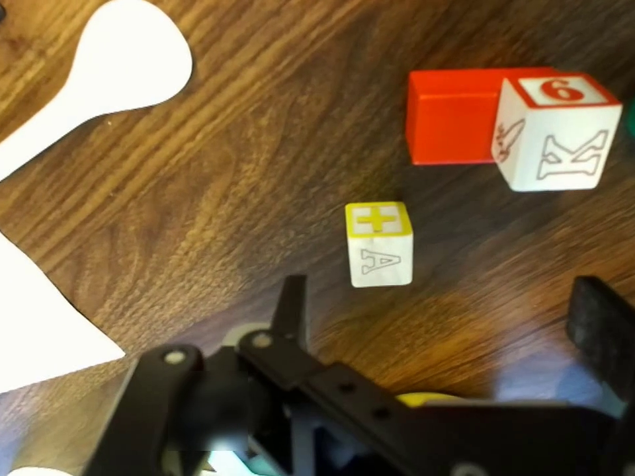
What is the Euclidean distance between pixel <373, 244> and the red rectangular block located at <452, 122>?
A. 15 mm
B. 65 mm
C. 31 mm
B.
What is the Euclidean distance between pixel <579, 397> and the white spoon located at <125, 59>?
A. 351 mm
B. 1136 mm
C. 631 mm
A.
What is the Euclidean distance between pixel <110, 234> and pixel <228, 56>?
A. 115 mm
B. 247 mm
A.
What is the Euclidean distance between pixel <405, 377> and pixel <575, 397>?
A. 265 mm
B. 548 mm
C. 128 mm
C.
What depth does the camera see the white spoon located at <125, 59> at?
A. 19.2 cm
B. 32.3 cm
A.
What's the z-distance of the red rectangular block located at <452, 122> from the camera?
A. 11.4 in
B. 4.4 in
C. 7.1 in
C.
